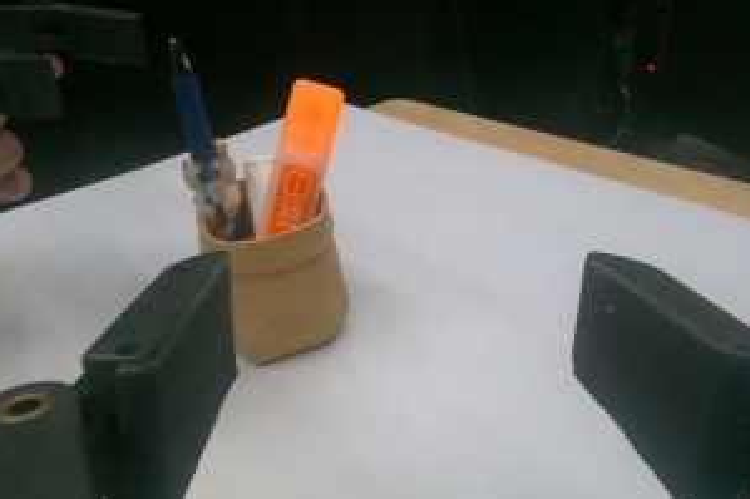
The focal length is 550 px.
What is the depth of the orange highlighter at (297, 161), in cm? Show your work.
Physical size ≈ 2.4 cm
Endpoints: (277, 157), (323, 168)
Size in pixels = √((323 − 277)² + (168 − 157)²) = 47 px
Depth = focal length × physical size / size in pixels = 550 × 2.4 / 47 = 28.1 cm
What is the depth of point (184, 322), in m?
0.075
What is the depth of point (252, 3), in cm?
117.9
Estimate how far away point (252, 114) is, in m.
1.263
